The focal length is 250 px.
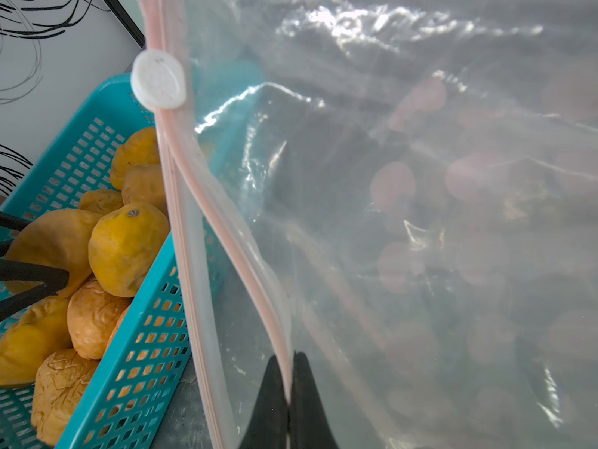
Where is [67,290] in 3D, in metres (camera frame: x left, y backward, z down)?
(0.213, -0.220, 0.056)

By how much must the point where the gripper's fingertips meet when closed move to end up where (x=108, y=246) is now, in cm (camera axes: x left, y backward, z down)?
(14.6, -9.5, -3.5)

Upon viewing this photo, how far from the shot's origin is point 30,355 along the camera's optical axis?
217mm

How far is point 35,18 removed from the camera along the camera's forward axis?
476 millimetres

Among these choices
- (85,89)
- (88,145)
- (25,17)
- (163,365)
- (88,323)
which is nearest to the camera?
(163,365)

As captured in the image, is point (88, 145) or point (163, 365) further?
point (88, 145)

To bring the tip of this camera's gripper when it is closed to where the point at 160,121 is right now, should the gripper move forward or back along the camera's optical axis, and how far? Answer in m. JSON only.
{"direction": "back", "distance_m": 0.028}

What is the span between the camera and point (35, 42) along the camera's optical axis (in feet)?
1.580

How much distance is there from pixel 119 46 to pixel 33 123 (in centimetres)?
26.6

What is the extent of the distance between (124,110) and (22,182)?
0.449 ft

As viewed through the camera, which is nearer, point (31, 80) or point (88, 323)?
point (88, 323)

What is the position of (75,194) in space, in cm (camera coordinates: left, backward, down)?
(27.5, -29.4, -3.4)

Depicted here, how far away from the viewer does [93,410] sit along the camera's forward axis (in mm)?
125

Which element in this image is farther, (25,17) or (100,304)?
(25,17)

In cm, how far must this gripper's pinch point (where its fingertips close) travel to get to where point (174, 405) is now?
18.4

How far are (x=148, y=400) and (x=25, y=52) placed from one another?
68.8cm

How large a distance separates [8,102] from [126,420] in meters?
0.652

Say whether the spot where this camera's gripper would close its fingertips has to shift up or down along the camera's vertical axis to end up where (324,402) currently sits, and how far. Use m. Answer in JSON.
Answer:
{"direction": "down", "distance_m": 0.064}

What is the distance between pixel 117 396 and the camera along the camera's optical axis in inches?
5.54

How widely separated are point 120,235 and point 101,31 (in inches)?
26.21

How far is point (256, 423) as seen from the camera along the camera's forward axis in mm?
64

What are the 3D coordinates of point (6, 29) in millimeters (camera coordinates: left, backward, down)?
(556, -446, -346)

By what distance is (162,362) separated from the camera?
0.178 metres

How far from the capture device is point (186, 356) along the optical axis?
0.211 metres

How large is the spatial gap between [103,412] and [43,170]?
0.913ft

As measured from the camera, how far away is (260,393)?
0.244 feet

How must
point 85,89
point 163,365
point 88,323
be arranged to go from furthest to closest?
point 85,89 > point 88,323 > point 163,365
